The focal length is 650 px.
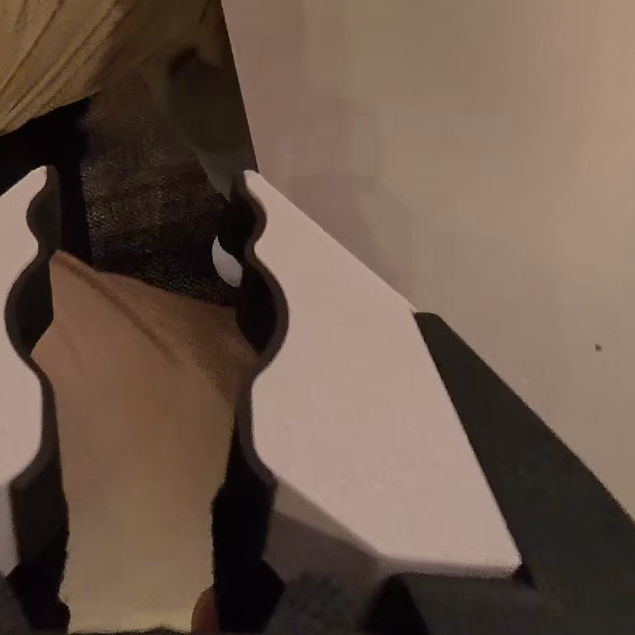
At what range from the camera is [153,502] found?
0.617ft

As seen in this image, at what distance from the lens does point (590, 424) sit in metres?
0.167

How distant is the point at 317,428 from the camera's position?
0.080 meters

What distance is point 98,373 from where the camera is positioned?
18.6 centimetres

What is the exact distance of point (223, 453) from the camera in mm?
198

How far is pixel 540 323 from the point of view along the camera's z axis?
6.74 inches

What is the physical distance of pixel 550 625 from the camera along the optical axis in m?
0.069
